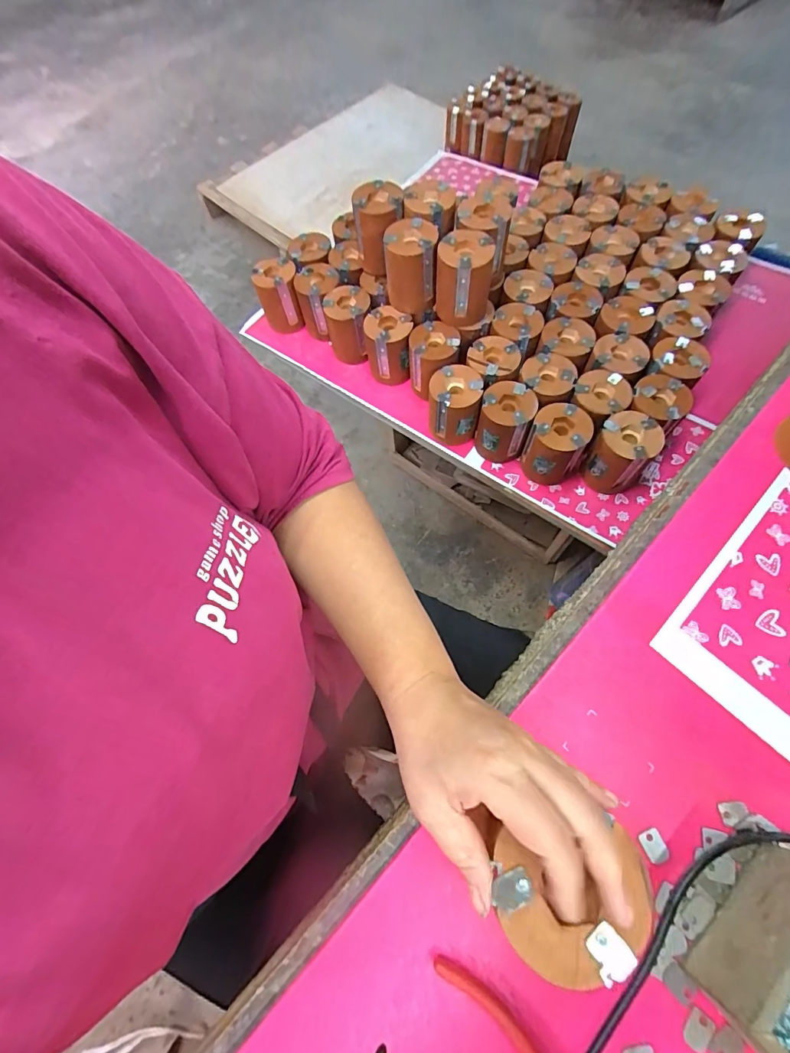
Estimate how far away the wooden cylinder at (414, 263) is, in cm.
66.2
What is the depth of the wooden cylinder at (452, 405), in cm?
67.5
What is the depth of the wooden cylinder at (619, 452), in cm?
62.9
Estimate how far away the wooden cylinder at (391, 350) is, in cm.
72.9
